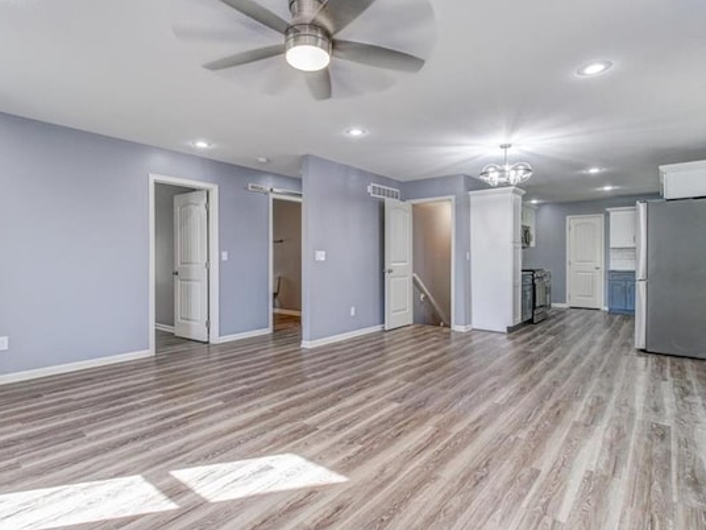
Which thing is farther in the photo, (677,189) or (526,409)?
(677,189)

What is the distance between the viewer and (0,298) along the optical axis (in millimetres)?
3680

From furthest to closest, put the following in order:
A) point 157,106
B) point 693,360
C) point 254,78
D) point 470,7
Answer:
point 693,360
point 157,106
point 254,78
point 470,7

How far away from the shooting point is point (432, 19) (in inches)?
89.1

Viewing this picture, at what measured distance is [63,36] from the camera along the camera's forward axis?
2419 mm

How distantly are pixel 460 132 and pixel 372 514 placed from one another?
144 inches

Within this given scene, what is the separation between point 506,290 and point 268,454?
4.79 metres

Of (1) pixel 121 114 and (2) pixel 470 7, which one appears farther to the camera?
(1) pixel 121 114

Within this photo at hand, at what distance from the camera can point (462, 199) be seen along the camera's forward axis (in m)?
6.42

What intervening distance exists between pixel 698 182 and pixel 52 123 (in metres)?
7.01

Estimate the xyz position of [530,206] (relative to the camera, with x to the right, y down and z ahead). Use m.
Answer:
(3.59, -1.19, 8.14)

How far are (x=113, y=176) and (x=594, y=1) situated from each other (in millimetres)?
4588

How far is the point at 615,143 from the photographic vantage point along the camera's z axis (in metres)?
4.67

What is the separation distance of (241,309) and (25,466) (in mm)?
3626

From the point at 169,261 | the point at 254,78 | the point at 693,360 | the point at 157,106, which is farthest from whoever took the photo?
the point at 169,261

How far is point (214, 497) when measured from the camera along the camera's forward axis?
6.42 ft

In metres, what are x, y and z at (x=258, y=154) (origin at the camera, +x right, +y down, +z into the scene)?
(-1.22, -1.43, 5.19)

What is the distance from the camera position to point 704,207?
4.50 m

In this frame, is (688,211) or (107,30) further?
(688,211)

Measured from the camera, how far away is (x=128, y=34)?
2414 millimetres

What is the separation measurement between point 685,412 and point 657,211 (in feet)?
8.76

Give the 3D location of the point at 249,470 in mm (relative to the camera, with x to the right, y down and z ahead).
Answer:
(-575, 1139, 2213)

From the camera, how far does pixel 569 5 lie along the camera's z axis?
2.14 meters
